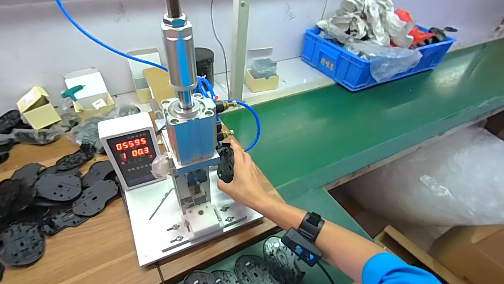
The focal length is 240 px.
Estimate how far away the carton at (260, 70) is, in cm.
106.2
